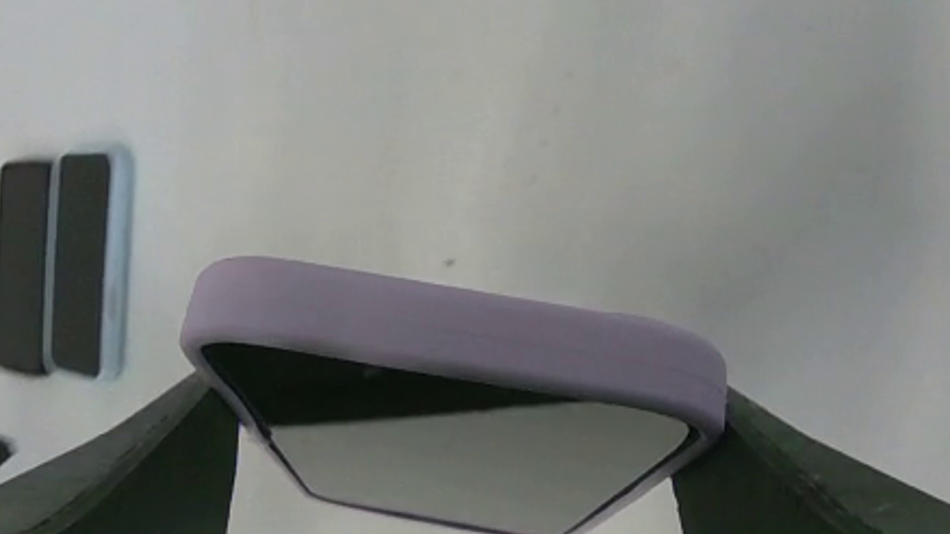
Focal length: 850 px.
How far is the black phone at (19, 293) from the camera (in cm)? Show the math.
Physical size ≈ 15.1 cm
Edge pixels: (18, 372), (23, 159)
Size in the image = √((23 − 18)² + (372 − 159)²) = 213 px
Depth = focal length × physical size ÷ size in the image = 850 × 15.1 ÷ 213 = 60.3 cm
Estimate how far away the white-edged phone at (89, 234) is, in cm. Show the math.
Physical size ≈ 14.7 cm
Edge pixels: (85, 374), (93, 148)
Size in the image = √((93 − 85)² + (374 − 148)²) = 226 px
Depth = focal length × physical size ÷ size in the image = 850 × 14.7 ÷ 226 = 55.3 cm
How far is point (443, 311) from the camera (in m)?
0.10
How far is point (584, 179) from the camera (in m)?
0.36
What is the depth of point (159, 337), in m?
0.52
